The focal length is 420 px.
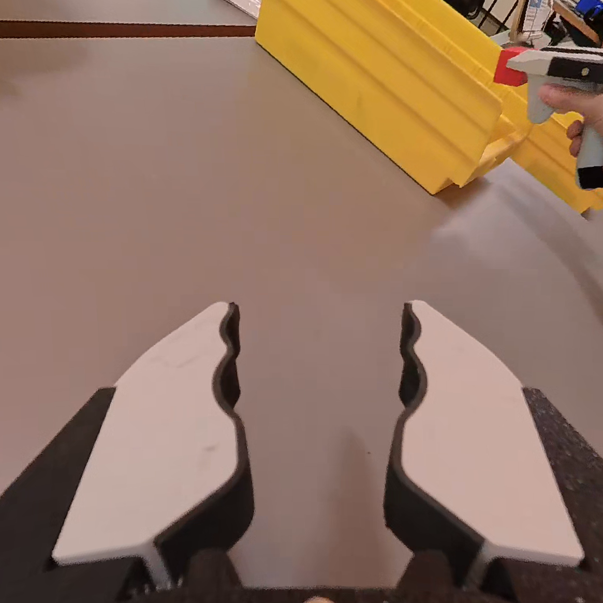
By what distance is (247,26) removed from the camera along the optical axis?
1.686ft

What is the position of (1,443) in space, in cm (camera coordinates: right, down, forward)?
(-11.0, 5.4, 15.5)

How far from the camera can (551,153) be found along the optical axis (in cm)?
80.2

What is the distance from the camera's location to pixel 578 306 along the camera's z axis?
41.6 centimetres

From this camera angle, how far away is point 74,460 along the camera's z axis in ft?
0.240

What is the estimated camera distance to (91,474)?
2.78 inches

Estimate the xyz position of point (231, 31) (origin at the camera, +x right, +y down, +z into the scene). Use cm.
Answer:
(-7.3, -28.6, 48.6)

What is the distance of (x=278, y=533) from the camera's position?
169mm

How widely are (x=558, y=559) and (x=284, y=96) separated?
45.5cm

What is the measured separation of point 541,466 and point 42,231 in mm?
240

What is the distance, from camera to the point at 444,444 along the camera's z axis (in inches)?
2.87

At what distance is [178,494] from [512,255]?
43.9 cm

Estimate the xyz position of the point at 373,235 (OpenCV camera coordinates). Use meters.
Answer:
(0.061, -0.051, 0.344)

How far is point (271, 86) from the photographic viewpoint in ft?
1.440

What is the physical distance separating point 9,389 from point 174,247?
11.3cm

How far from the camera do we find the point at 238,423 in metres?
0.080
